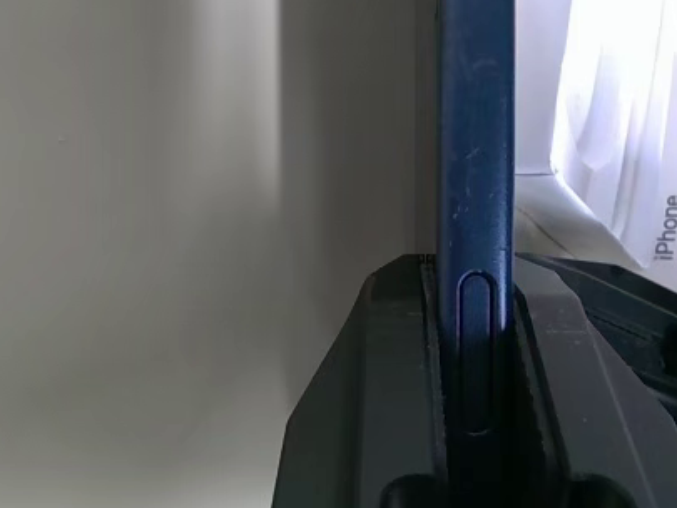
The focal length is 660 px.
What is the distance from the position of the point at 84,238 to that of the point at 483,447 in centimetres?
5.7

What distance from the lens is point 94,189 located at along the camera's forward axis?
0.089 metres

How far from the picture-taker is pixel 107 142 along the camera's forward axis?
90 millimetres

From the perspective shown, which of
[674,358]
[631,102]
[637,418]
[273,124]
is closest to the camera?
[637,418]

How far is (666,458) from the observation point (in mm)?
59

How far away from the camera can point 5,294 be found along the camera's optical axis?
84 millimetres

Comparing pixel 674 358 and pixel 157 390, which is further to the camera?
pixel 674 358

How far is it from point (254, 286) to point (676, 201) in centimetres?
21.4

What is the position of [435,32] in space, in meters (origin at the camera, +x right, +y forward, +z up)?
(0.012, 0.078, 0.027)

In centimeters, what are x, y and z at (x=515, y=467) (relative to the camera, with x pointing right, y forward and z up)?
(1.9, 6.8, -2.2)

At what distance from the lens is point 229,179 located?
0.101 meters

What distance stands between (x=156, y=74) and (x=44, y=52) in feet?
0.049

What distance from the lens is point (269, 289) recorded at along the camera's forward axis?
0.107 metres

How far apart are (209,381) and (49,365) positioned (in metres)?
0.023

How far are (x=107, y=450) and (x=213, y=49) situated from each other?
0.059m

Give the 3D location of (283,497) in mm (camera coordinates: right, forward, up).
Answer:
(-5, 61, -22)

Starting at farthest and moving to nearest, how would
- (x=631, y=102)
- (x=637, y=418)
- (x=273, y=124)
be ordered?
(x=631, y=102), (x=273, y=124), (x=637, y=418)

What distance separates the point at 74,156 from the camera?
8.7cm

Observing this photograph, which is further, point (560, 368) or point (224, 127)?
point (224, 127)

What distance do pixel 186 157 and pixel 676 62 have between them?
0.841ft

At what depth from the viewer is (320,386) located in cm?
6.9

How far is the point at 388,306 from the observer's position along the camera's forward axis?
0.079m
